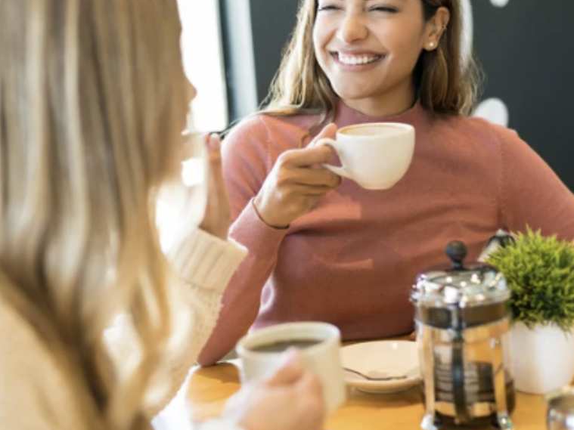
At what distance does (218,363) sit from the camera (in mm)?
1494

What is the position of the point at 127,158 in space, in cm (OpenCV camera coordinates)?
(-14, -5, 80)

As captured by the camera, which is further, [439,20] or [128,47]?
[439,20]

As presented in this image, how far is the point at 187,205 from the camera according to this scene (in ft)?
4.25

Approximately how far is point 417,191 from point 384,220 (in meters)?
0.10

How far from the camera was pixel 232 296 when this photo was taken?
5.03 ft

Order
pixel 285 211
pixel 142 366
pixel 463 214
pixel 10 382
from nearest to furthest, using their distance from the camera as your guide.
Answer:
pixel 10 382 → pixel 142 366 → pixel 285 211 → pixel 463 214

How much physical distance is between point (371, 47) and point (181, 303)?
0.69m

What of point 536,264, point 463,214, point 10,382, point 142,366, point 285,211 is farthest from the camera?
point 463,214

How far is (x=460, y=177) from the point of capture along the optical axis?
1.76m

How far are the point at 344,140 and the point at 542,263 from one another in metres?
0.32

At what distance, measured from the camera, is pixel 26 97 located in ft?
2.47

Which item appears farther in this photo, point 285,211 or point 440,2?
point 440,2

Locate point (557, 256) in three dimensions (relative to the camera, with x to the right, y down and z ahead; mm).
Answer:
(363, 56, 1233)

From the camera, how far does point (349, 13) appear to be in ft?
5.58

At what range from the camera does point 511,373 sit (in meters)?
1.16

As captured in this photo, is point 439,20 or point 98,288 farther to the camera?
point 439,20

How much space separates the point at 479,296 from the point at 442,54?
83cm

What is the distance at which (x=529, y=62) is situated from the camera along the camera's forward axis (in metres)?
3.02

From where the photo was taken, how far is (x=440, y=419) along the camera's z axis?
3.78 feet

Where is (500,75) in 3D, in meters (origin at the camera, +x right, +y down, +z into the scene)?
(0.69, -0.45, 2.98)

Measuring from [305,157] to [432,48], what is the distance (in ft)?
1.81

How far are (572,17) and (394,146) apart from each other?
201 centimetres
